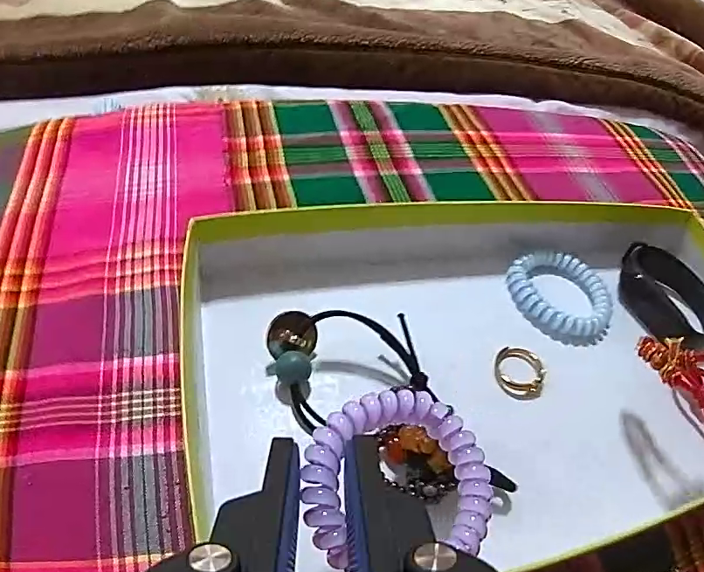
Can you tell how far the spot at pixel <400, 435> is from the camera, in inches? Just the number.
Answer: 6.6
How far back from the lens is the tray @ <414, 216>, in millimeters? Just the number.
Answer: 231
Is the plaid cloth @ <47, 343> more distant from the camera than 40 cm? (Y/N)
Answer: N
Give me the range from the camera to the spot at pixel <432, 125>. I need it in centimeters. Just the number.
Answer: 33.5
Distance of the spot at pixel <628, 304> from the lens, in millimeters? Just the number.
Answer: 249
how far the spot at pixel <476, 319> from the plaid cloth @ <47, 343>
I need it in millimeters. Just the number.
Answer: 181
